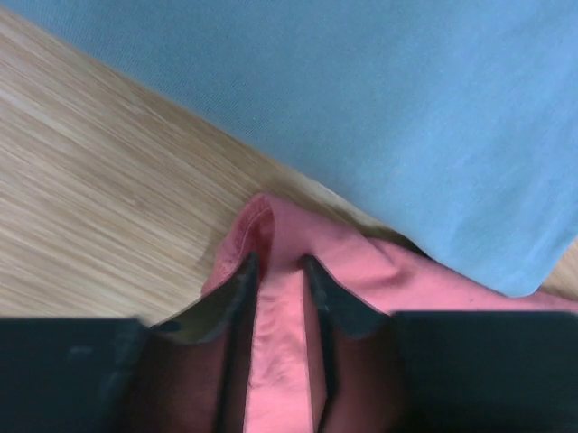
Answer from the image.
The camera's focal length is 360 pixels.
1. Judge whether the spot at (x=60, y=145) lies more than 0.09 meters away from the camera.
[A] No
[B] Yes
B
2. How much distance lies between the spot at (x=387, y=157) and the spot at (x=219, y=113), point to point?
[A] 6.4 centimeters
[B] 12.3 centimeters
A
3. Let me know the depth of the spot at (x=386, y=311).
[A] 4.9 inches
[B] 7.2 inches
B
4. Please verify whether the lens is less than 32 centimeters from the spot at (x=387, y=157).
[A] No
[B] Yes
B
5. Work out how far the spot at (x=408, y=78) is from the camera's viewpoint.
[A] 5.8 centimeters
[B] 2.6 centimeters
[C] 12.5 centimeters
C
